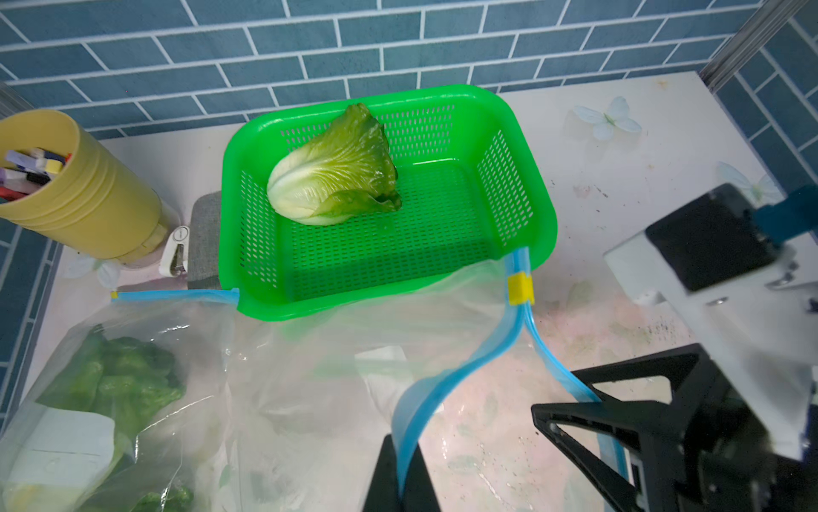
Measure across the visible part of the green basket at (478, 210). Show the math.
Physical span ≈ 37.1 cm
Opposite edges: (220, 228), (534, 163)
Span in pixels = sqrt((534 - 220)^2 + (228 - 163)^2) = 321 px
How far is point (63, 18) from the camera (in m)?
0.36
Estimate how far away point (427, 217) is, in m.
0.43
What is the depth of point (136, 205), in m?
0.35
